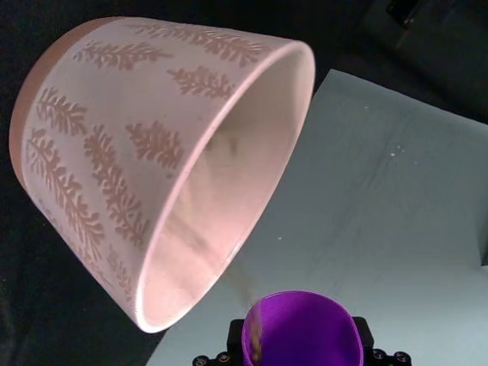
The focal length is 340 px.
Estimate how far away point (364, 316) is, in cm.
73.6
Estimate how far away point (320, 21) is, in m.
0.392
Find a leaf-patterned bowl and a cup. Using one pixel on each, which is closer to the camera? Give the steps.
Leaf-patterned bowl: pixel (130, 163), depth ≈ 9.4 cm
Cup: pixel (301, 348), depth ≈ 16.4 cm
Comparison: 9.4 < 16.4
Answer: leaf-patterned bowl
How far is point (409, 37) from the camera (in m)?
0.771
